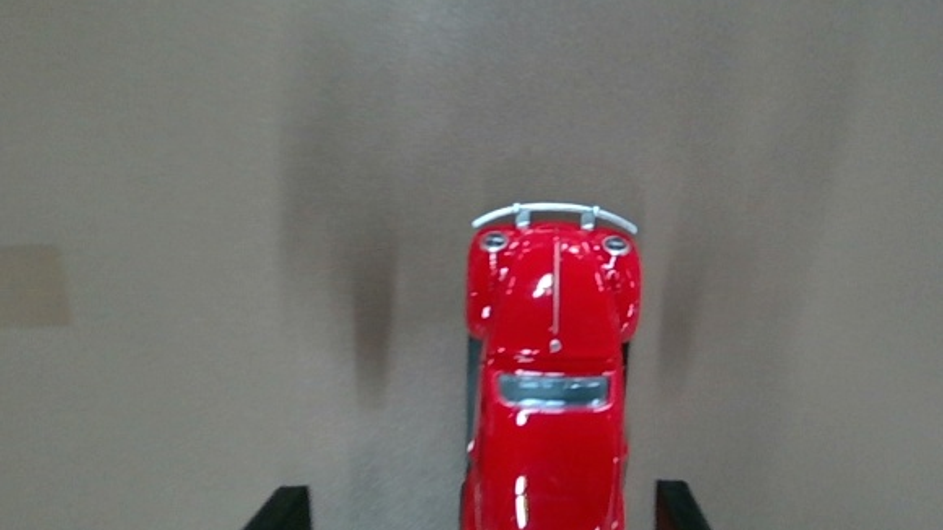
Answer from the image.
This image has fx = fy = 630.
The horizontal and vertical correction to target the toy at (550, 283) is 1.6 centimeters to the right and 5.8 centimeters up.
